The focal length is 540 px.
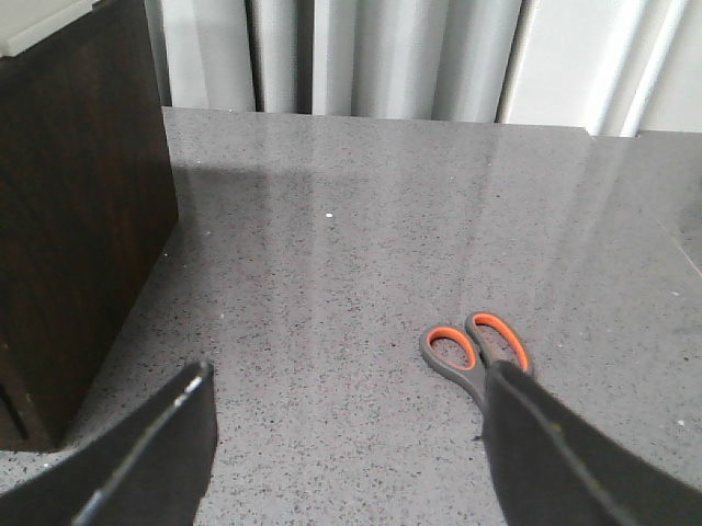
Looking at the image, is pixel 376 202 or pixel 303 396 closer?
pixel 303 396

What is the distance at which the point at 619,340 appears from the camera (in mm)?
424

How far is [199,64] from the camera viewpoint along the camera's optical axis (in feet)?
2.269

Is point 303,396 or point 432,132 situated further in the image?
point 432,132

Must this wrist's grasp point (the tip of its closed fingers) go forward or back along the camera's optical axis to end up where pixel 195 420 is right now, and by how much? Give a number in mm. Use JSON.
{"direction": "back", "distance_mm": 19}

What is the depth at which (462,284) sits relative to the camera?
467mm

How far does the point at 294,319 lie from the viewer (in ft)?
1.387

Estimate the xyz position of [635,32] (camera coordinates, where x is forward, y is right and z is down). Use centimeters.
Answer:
(65.0, 33.6, -26.3)

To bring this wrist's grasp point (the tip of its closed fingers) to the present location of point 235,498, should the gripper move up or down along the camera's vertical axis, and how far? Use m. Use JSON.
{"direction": "down", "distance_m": 0.109}

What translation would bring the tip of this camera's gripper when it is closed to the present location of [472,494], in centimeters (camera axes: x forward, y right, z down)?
(20.1, 6.8, 11.1)

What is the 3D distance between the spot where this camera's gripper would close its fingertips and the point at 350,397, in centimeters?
25.9

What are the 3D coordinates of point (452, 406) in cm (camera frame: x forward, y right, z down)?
(36.7, 6.6, 10.5)

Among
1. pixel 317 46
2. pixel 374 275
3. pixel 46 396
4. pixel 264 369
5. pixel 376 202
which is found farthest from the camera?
pixel 317 46

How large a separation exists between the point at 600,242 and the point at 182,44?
54.3 cm

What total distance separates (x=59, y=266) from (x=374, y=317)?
8.84 inches

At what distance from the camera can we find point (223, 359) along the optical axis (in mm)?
387

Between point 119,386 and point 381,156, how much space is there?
0.401 metres

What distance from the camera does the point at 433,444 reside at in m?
0.342

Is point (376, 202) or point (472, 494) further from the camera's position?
point (376, 202)

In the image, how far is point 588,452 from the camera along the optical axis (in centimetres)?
7.9

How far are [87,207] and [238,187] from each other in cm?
24.6

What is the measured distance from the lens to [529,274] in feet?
1.586

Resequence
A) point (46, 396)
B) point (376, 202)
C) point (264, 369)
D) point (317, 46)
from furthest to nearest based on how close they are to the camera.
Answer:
point (317, 46)
point (376, 202)
point (264, 369)
point (46, 396)

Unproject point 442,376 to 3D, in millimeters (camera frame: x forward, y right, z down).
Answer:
(386, 63, 90)

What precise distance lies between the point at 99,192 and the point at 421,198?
1.077 feet

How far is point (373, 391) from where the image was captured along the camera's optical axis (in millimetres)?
372

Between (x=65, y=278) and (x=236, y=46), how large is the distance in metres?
0.456
